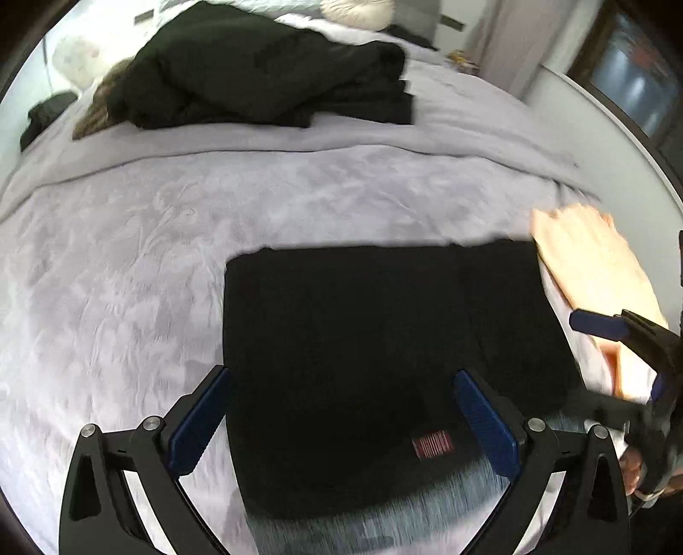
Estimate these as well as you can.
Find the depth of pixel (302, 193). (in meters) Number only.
0.254
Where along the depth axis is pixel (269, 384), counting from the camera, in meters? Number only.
0.133
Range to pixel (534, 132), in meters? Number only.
0.505
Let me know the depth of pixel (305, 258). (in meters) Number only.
0.166
